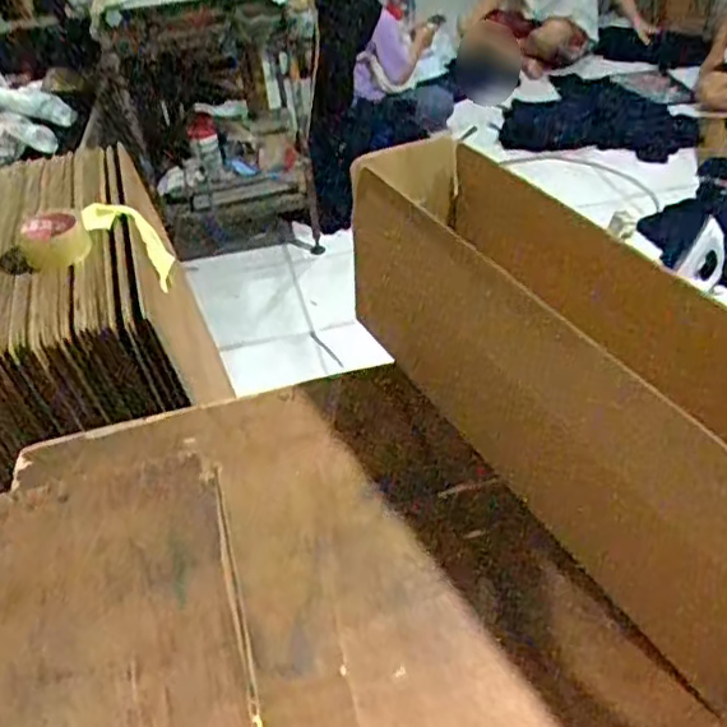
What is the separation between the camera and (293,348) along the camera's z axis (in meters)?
2.222

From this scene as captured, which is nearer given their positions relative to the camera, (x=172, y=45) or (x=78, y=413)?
(x=78, y=413)

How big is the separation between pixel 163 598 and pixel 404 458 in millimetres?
281

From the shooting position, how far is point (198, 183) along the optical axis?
2396mm

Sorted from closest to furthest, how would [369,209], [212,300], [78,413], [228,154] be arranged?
1. [369,209]
2. [78,413]
3. [212,300]
4. [228,154]

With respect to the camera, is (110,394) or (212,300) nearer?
(110,394)

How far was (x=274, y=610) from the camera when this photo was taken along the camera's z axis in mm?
697

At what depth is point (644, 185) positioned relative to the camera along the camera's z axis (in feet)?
8.785

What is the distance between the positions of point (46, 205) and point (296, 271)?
4.152 ft

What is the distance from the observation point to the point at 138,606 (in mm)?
691

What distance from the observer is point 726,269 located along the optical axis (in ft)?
7.771

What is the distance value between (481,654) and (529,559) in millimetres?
105

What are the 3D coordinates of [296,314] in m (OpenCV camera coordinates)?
(-0.215, -0.158, 2.501)

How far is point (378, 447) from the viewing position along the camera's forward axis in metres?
0.842

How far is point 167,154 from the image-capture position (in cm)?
234.1

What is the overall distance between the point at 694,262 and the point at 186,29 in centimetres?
159.0

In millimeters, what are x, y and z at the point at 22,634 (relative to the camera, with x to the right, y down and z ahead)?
(-303, 241, 692)

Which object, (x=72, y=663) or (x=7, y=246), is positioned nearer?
(x=72, y=663)

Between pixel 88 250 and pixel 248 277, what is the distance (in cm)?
137.3

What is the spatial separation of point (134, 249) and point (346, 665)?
776mm

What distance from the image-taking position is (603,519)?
0.665 metres

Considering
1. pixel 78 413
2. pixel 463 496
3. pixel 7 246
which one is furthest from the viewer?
pixel 7 246

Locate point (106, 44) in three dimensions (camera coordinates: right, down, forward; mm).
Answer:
(-712, -886, 2156)
